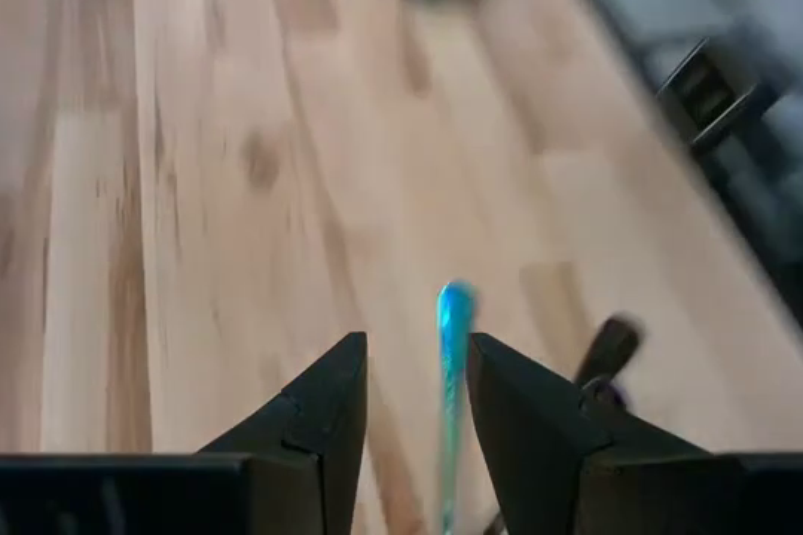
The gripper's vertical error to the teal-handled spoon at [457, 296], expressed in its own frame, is 3.9 cm down.
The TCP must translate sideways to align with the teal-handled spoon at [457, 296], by 2.8 cm right.
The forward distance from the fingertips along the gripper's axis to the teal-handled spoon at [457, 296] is 12.7 cm.
